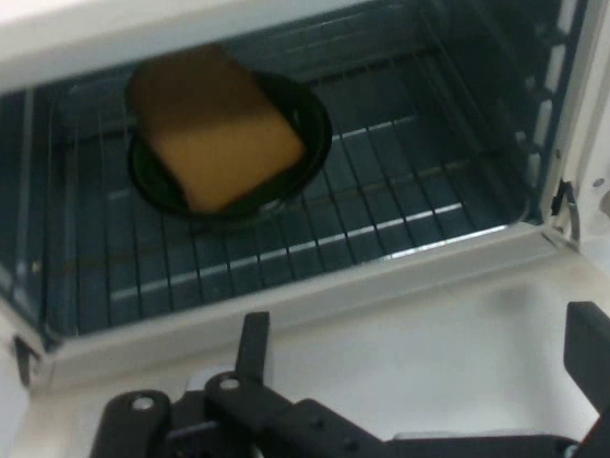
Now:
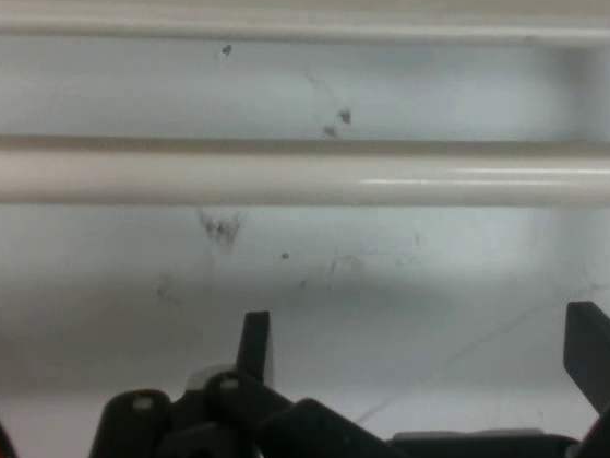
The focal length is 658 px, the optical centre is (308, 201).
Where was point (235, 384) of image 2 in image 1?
on the gripper
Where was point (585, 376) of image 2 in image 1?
on the gripper
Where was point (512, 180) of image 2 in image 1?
out of view
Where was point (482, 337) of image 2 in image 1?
out of view
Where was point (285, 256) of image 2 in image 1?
out of view
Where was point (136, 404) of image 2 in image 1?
on the gripper
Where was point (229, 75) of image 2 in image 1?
out of view
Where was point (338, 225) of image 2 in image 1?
out of view
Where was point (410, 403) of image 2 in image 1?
out of view
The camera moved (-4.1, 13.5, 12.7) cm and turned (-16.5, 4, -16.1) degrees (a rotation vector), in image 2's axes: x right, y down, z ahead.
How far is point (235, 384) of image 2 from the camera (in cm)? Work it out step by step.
Same point in image 1: it moves with the camera, so can't triangulate
Depth ≈ 12.6 cm
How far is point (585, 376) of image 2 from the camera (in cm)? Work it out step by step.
Same point in image 1: it moves with the camera, so can't triangulate
Depth ≈ 15.9 cm
